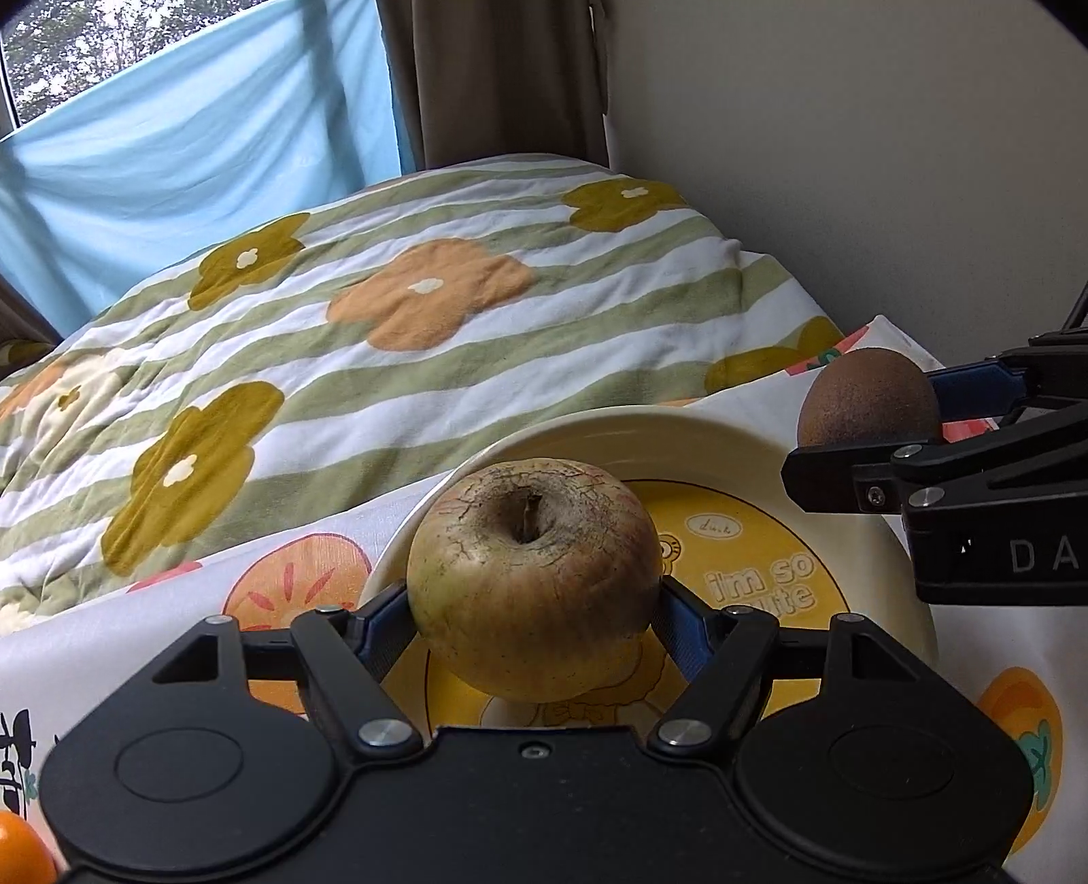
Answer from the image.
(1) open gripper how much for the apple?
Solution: 64 mm
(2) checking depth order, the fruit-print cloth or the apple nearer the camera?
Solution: The apple
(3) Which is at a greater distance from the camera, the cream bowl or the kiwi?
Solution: The cream bowl
